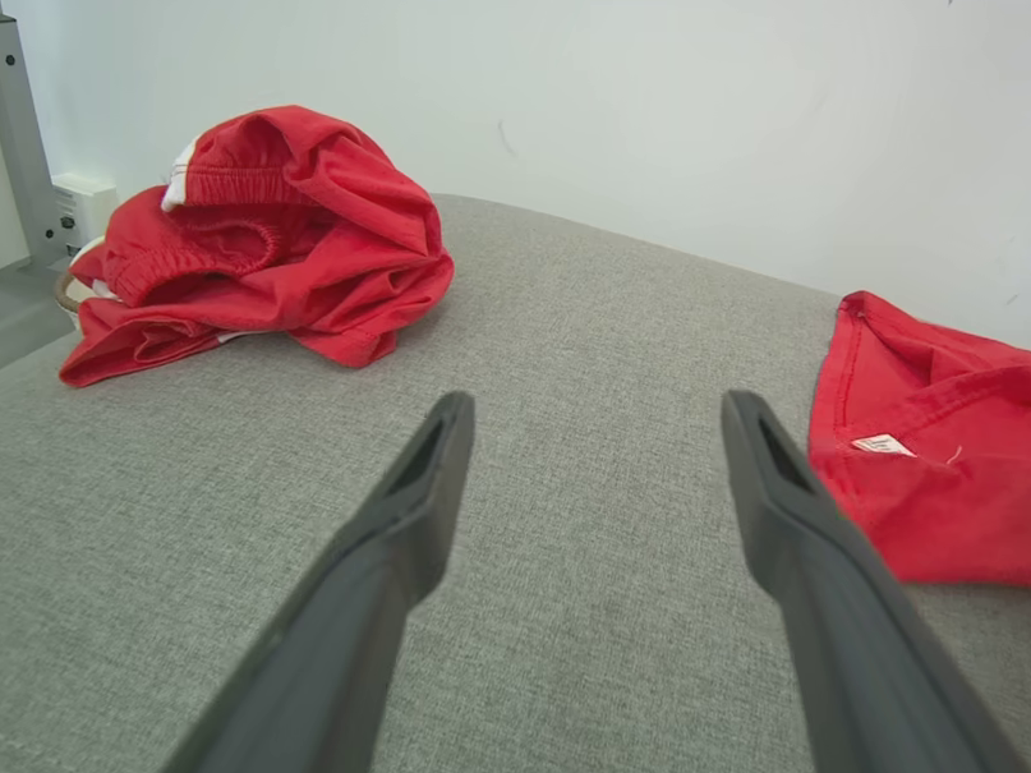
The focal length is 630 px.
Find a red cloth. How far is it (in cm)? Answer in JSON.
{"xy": [286, 240], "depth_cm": 30.3}
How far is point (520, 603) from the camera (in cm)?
21.2
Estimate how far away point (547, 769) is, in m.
0.177
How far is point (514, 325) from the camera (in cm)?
34.0
